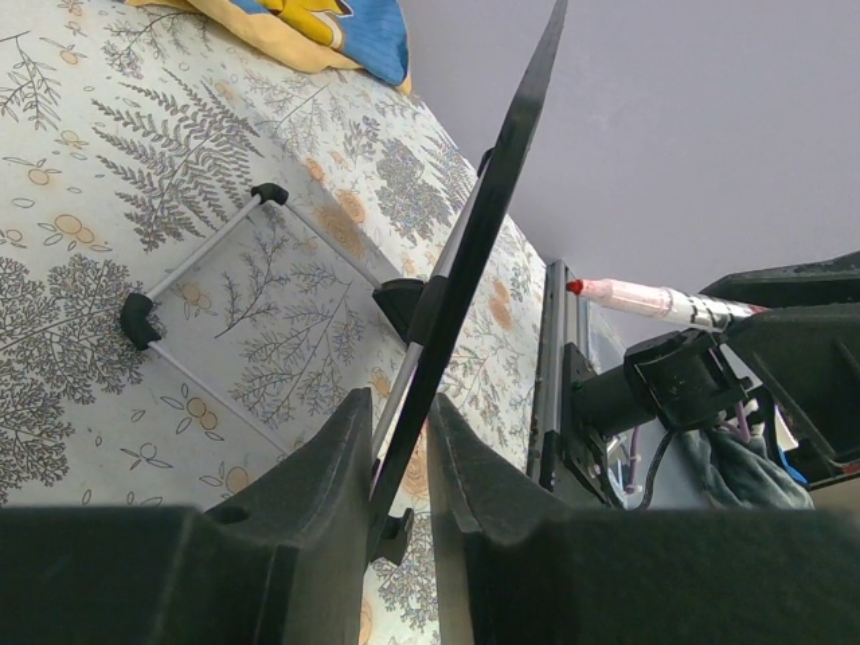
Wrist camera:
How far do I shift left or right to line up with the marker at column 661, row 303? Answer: right: 7.2 centimetres
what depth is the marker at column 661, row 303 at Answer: 16.1 centimetres
